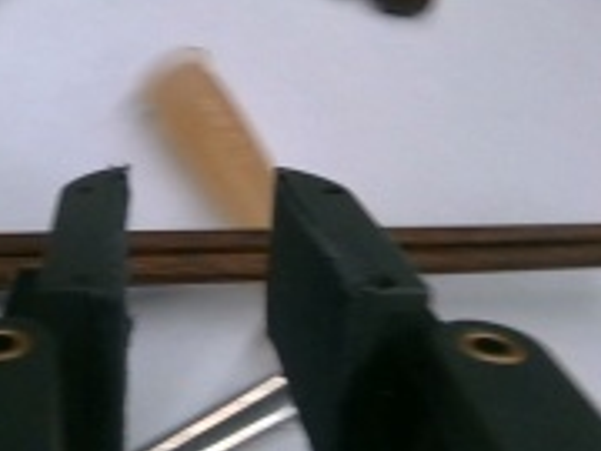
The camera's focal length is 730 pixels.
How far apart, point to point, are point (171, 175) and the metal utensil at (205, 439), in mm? ~65mm
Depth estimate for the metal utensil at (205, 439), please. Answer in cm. ~14.5cm
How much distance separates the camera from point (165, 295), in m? ~0.160m
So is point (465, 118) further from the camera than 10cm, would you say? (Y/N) Y
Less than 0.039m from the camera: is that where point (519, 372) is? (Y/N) N
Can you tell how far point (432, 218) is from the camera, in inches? ~7.6in
